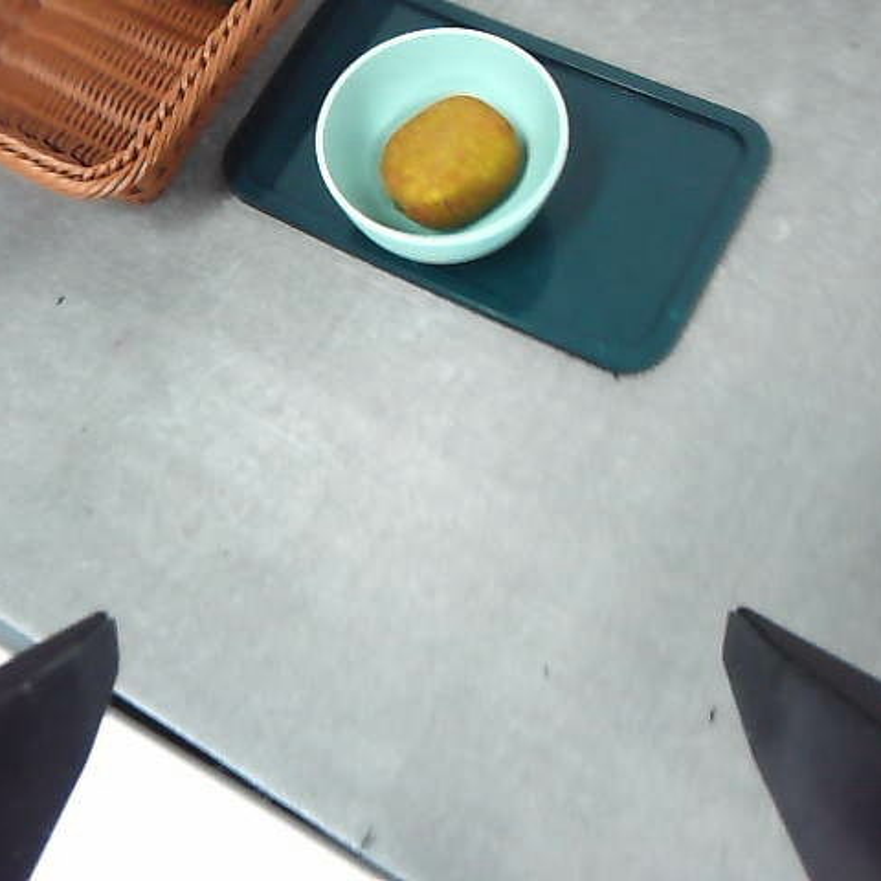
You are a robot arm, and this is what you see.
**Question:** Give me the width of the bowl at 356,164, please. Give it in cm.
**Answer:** Around 12.0 centimetres across.

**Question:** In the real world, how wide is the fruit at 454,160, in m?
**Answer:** Probably around 0.069 metres.

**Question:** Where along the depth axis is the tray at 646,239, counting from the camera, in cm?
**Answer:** 43.2 centimetres from the camera.

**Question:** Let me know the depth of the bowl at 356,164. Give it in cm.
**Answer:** 42.3 centimetres.

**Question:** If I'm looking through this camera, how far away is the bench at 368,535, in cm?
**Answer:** Approximately 40.4 centimetres.

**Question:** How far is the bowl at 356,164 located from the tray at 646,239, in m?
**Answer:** roughly 0.155 metres

